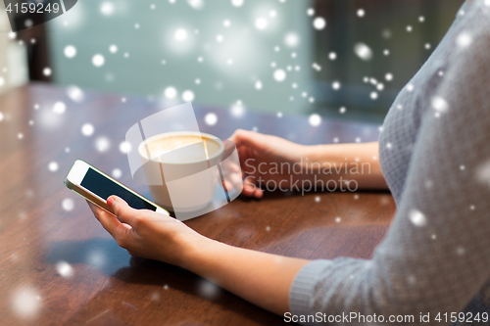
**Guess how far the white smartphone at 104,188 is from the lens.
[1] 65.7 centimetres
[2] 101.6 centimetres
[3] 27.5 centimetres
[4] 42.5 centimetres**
[1]

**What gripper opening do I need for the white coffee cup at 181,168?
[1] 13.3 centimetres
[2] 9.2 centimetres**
[2]

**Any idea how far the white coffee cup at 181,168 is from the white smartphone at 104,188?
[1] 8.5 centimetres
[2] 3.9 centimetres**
[1]

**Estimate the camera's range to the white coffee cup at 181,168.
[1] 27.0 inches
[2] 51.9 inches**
[1]

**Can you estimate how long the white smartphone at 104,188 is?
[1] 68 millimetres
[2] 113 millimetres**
[2]

